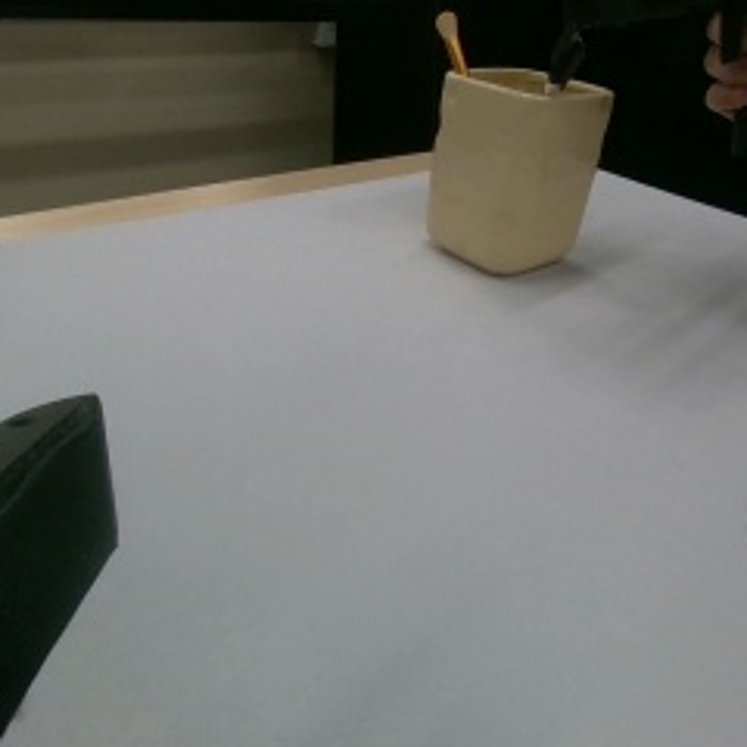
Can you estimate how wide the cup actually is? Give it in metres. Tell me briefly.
Probably around 0.10 m.
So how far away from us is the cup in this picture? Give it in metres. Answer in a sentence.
The cup sits about 0.39 m away.
